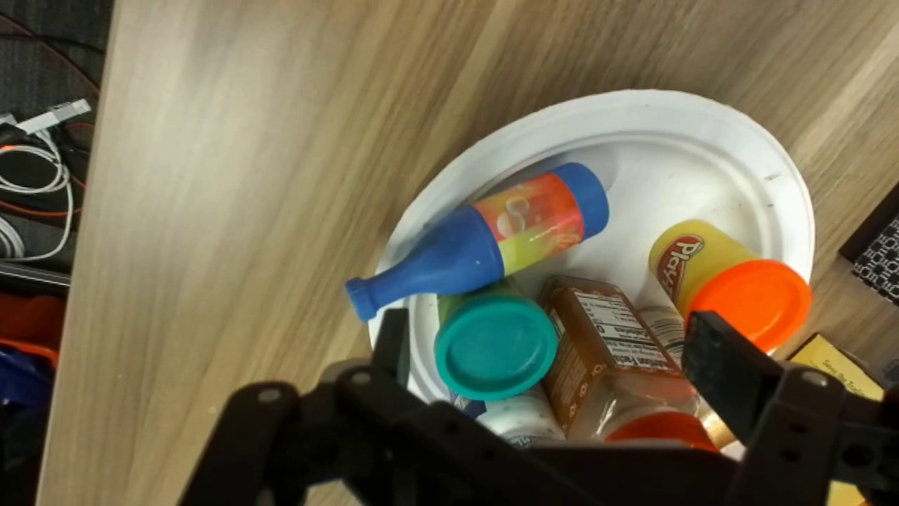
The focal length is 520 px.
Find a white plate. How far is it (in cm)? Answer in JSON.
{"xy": [688, 162], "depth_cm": 22.9}
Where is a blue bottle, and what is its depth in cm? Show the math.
Location: (532, 220)
Edges: (350, 300), (603, 190)
Span in pixels = sqrt((603 - 350)^2 + (300 - 190)^2) = 276 px
Physical span: about 10.9 cm
Depth = focal length * physical span / span in pixels = 520 * 10.9 / 276 = 20.5 cm
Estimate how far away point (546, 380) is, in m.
0.24
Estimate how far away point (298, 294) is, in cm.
24.9
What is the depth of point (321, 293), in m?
0.25
